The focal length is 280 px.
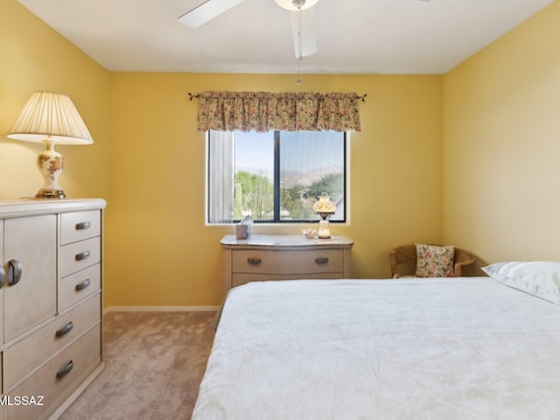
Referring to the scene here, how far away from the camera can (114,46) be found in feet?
8.10

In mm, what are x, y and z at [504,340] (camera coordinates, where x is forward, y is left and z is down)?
(1050, -812, 474)

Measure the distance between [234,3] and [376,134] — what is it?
213 centimetres

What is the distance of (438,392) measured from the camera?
30.2 inches

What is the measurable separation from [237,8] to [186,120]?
133 cm

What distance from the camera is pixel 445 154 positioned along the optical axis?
3131 mm

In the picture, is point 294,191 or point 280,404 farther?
point 294,191

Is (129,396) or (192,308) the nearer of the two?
(129,396)

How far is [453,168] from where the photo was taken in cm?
300

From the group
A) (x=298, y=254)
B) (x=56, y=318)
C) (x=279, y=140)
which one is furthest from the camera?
(x=279, y=140)

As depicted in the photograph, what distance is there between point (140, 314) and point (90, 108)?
83.6 inches

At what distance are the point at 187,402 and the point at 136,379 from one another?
461mm

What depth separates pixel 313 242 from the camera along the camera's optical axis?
2717 millimetres

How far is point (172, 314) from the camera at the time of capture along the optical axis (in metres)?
2.97

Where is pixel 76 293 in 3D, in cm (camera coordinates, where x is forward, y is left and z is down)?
(175, 128, 53)

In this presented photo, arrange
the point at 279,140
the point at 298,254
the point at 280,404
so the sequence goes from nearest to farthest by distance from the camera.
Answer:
1. the point at 280,404
2. the point at 298,254
3. the point at 279,140

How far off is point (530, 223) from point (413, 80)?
1862 millimetres

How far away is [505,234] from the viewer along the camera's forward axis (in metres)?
2.36

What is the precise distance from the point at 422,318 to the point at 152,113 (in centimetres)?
304

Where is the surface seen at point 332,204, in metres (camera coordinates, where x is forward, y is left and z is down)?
(2.98, -0.54, -0.06)

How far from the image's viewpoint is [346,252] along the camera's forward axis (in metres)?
2.69

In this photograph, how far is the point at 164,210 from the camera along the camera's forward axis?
304 centimetres

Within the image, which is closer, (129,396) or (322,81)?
(129,396)
